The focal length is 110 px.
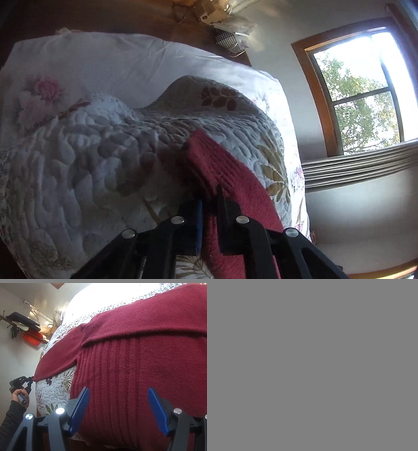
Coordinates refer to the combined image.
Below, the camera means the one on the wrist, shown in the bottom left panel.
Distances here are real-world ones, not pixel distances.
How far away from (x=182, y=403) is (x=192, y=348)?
0.355 feet

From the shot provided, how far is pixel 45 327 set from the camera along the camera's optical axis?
2.409m

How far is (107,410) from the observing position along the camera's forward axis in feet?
0.795

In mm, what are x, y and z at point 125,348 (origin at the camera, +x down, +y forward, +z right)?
(-41, 246, 49)

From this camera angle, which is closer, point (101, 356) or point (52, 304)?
point (101, 356)

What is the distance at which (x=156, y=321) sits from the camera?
8.46 inches

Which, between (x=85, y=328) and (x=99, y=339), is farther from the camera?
(x=85, y=328)

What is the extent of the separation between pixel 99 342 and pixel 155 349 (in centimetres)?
15.8

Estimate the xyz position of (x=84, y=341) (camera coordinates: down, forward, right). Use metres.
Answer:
(-0.082, 0.363, -0.063)

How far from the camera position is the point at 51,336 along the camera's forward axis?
2.441 m

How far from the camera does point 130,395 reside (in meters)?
0.213

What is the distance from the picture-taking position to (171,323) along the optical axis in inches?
7.70

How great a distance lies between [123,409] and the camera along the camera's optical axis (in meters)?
0.217

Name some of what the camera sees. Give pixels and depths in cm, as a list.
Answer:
- red sweater (155, 365): 19.9 cm
- cluttered wall rack (24, 327): 170.1 cm

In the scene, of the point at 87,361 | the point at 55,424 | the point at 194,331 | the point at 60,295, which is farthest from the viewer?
the point at 60,295

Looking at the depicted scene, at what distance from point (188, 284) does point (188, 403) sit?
0.320 m

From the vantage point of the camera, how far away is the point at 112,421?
0.231 metres

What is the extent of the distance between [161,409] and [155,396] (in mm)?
17
